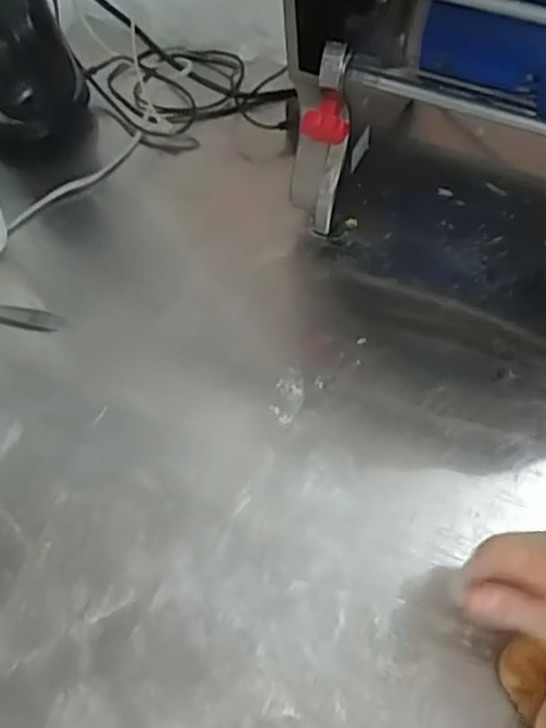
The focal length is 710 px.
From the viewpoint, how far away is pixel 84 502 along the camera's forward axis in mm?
518

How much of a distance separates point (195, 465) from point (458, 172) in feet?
1.382

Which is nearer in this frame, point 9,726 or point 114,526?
point 9,726

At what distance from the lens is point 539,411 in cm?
55.4

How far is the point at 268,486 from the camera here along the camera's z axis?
524 millimetres

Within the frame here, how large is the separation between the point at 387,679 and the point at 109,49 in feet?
2.252

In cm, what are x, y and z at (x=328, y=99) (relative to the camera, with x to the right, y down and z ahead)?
(4.0, -19.1, 52.1)

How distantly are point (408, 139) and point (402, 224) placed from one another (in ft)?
0.518

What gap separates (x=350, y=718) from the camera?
1.432 feet

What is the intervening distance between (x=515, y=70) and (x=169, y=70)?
0.357 meters

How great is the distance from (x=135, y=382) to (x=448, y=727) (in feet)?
2.042

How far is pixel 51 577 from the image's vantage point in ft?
1.604

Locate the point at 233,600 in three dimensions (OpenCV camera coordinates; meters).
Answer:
(-0.027, 0.161, 0.481)

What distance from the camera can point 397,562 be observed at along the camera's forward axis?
0.489 metres

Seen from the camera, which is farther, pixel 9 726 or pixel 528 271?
pixel 528 271

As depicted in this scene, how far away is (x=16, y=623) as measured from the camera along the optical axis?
0.472m

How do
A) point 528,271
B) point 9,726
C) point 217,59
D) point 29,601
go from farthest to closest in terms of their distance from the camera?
1. point 217,59
2. point 528,271
3. point 29,601
4. point 9,726

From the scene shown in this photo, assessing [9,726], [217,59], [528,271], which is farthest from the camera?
[217,59]

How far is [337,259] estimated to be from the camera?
25.27 inches

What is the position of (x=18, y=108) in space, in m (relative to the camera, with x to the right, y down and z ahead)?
(-0.250, -0.251, 0.706)

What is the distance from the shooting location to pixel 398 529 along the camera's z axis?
50.4 cm

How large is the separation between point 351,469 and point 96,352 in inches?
19.47
